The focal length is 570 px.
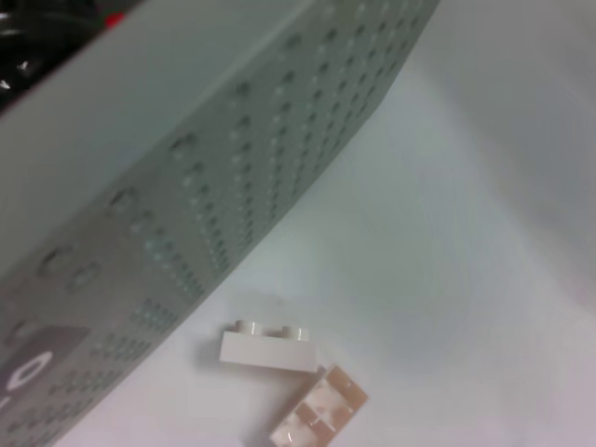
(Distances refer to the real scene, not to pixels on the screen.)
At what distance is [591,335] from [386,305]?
75 millimetres

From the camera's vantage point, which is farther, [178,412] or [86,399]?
[178,412]

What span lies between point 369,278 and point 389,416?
0.05 m

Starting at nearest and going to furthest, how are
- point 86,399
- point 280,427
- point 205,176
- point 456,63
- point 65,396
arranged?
point 205,176 < point 65,396 < point 86,399 < point 280,427 < point 456,63

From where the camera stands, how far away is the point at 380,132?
21.8 cm

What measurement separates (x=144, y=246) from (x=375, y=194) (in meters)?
0.13

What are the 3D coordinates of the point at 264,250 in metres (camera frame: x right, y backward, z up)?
(-0.010, -0.204, -0.008)

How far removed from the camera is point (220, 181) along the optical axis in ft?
0.33

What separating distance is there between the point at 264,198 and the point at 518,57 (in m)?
0.14

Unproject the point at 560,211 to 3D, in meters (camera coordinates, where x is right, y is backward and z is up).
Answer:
(0.101, -0.216, 0.006)

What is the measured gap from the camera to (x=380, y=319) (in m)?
0.20

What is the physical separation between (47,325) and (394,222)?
14.6 centimetres

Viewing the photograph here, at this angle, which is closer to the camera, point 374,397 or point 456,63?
point 374,397

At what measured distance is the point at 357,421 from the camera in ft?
0.63

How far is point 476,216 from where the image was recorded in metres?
0.21

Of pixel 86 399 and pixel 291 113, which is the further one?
pixel 86 399

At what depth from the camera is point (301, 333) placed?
193 mm

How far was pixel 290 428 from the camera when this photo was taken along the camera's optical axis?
0.602 feet

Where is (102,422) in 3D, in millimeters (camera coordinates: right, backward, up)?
(-62, -187, -64)

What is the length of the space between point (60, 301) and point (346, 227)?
137mm

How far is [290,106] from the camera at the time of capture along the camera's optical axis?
0.337 feet

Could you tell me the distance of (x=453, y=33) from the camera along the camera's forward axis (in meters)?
0.23

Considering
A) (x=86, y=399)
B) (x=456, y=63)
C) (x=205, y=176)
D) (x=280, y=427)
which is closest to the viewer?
(x=205, y=176)
